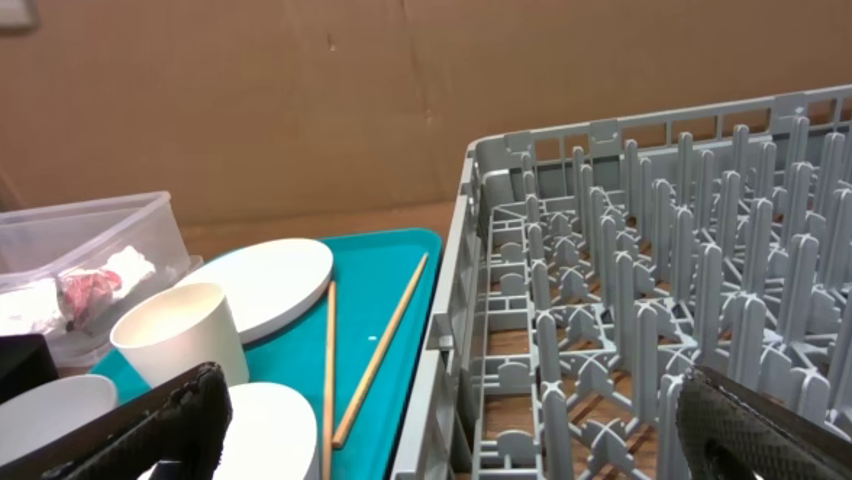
With the gripper as reference, the white bowl at (41, 415) sits to the left.
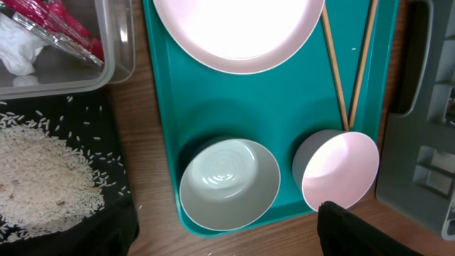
With the gripper as reference, the wooden chopstick at (372, 21) sits to the right.
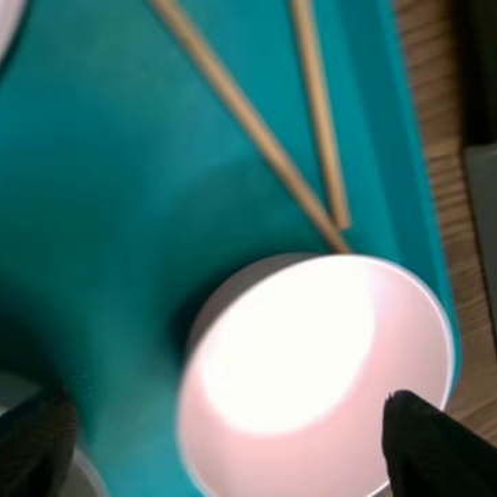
With the gripper as reference, the white bowl at (320, 333) sits to the right.
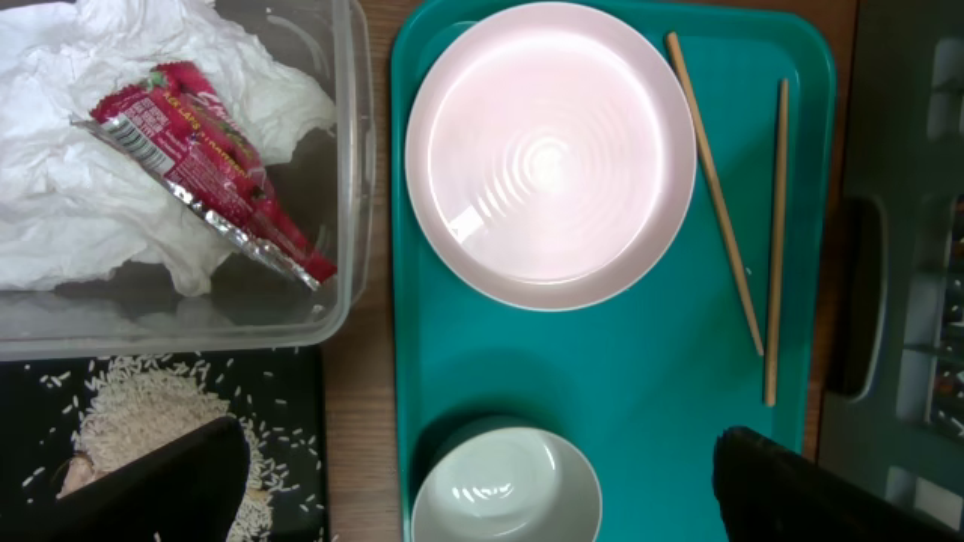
With the gripper as reference, the white bowl at (509, 490) sits to the right.
